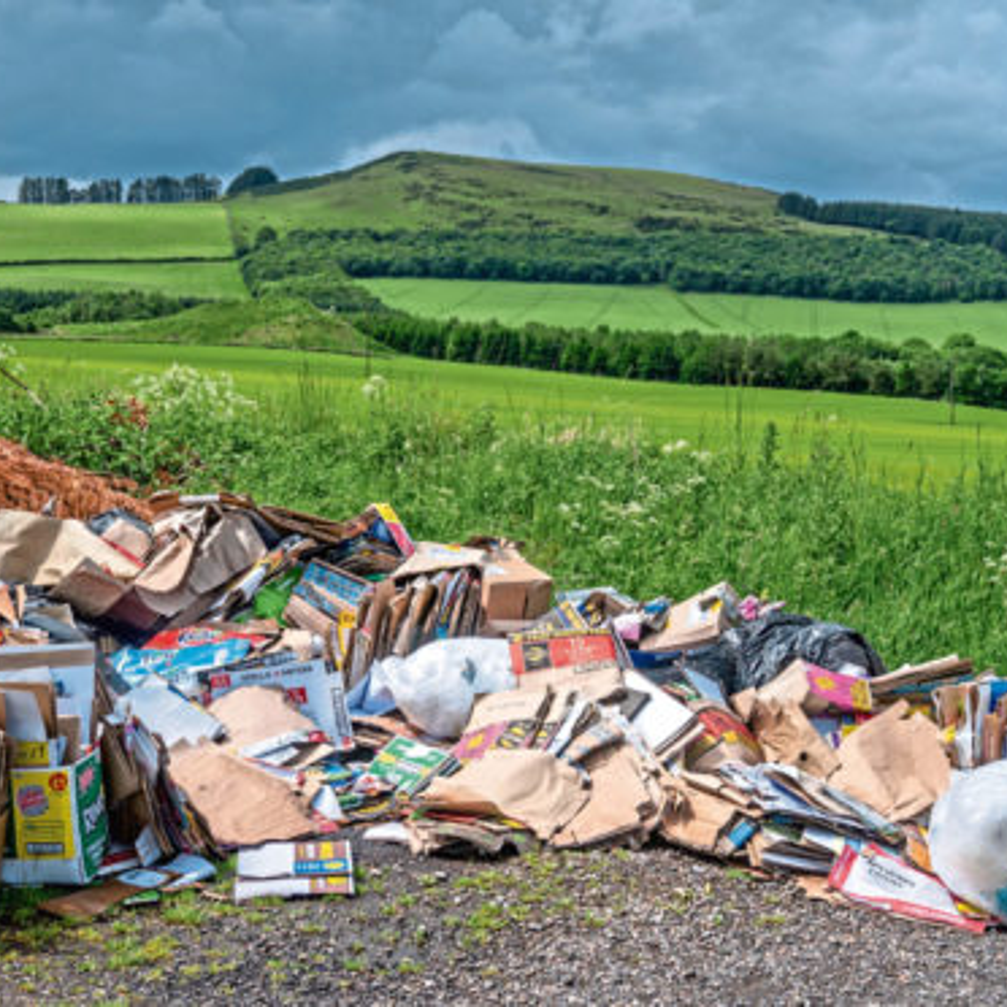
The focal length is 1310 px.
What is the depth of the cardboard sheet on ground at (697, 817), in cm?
460.5
